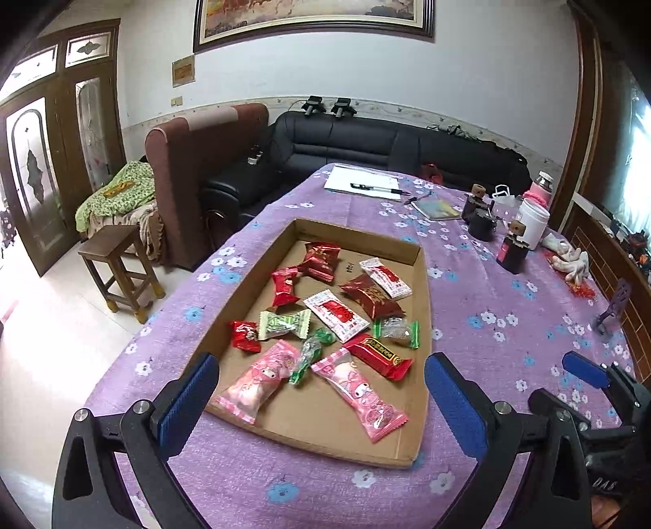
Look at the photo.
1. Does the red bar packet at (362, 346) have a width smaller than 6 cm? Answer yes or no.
Yes
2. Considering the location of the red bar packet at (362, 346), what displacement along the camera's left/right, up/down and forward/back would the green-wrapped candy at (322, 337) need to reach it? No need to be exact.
4 cm to the right, 1 cm down, 1 cm back
